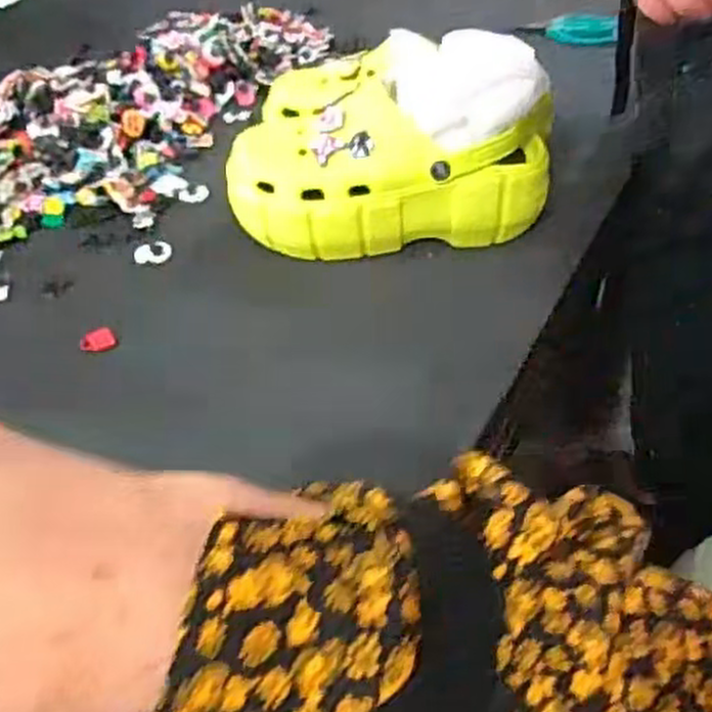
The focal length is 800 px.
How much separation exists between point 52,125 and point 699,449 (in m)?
0.703

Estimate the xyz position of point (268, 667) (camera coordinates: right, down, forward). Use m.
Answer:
(-0.018, 0.064, 0.163)

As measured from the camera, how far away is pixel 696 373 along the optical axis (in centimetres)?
68.9

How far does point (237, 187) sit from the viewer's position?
656 mm

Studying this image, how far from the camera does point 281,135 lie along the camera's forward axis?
634 mm

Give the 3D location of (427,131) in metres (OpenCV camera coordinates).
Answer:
(0.055, -0.174, 0.615)

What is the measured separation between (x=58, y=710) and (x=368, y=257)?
0.546 meters

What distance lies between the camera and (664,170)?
674mm

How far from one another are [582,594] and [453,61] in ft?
1.618

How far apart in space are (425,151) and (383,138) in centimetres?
3.5

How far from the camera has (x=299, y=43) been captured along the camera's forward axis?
3.316ft

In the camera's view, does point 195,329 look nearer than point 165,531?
No

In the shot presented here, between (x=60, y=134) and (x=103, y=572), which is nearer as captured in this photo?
(x=103, y=572)

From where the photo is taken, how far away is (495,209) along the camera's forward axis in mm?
641

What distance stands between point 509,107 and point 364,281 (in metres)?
0.187

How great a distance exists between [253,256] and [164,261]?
0.075m

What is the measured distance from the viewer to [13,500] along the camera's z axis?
0.530ft

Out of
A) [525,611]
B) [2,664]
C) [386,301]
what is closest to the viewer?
[2,664]

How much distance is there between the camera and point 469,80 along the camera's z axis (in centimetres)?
60.2

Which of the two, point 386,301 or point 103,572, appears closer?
point 103,572

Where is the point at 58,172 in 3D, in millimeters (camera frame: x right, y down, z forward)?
(-290, -179, 771)

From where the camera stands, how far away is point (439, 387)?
0.709 meters

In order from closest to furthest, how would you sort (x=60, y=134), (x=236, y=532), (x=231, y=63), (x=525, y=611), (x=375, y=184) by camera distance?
(x=236, y=532) → (x=525, y=611) → (x=375, y=184) → (x=60, y=134) → (x=231, y=63)
